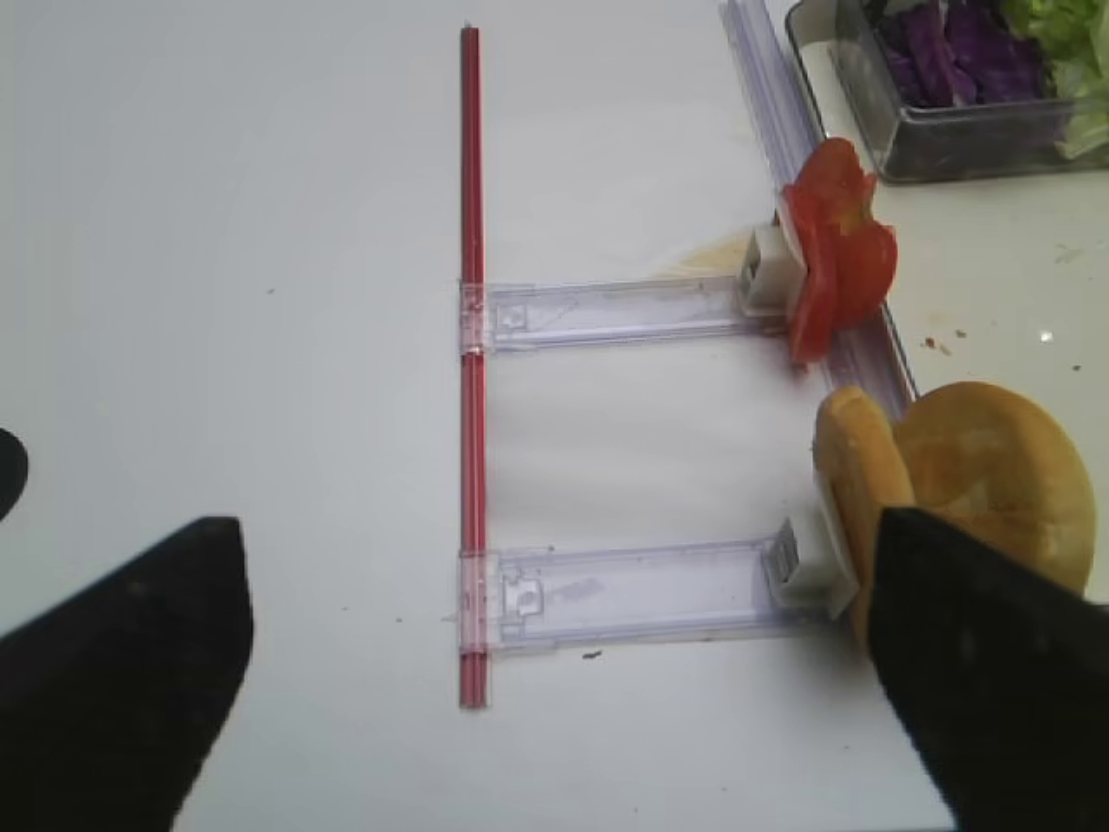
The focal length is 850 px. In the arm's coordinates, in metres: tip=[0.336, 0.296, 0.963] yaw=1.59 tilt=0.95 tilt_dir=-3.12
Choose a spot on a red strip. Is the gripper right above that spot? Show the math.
Red strip: pixel (475, 663)
Going straight down, the gripper lands at: (563, 788)
Offset right in the picture ≈ -0.032 m
Offset up in the picture ≈ 0.043 m
Picture right, in the arm's axes = (cos(yaw), sin(yaw)) = (cos(1.59), sin(1.59)) = (-0.019, 1.000)
Picture up, in the arm's axes = (-sin(yaw), cos(yaw)) = (-1.000, -0.019)
Move = offset right × picture right + offset up × picture up = -0.032 × (-0.019, 1.000) + 0.043 × (-1.000, -0.019) = (-0.042, -0.033) m
Goal = tip + move = (0.336, 0.296) + (-0.042, -0.033) = (0.294, 0.263) m
Distance to move = √((-0.042)² + (-0.033)²) = 0.053 m
Lined up (within 0.02 m)? 0.053 ≥ 0.02, so no
